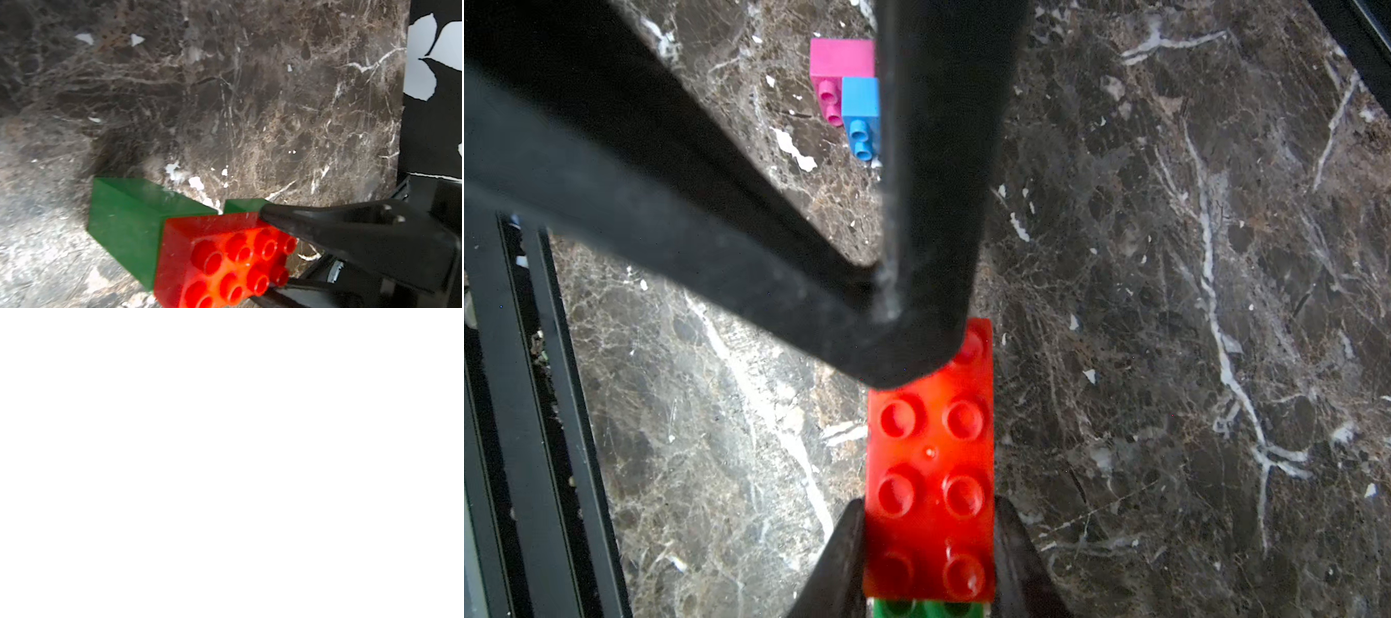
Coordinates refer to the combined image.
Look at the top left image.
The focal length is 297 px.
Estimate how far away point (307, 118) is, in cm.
31.8
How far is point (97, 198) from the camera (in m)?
0.167
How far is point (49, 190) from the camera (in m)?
0.158
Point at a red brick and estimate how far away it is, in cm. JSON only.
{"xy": [222, 268], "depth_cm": 10.6}
